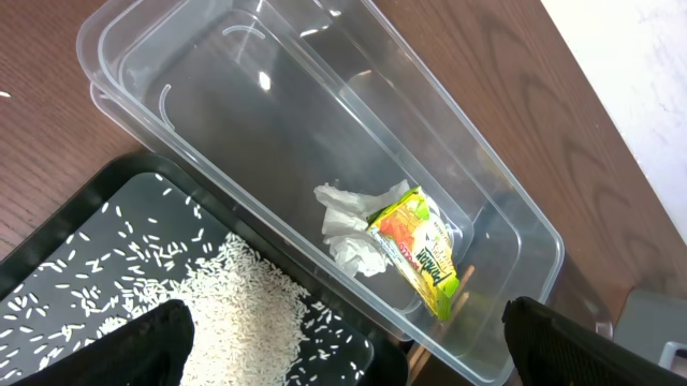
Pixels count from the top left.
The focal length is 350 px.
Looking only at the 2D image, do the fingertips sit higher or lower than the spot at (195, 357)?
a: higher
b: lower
a
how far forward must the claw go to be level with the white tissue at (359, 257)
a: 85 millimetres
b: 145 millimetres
b
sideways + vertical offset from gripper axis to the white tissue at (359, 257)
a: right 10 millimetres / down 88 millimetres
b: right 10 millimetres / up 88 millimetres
a
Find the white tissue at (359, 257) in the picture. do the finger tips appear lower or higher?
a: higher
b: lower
b
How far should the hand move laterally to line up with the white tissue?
right 10 millimetres
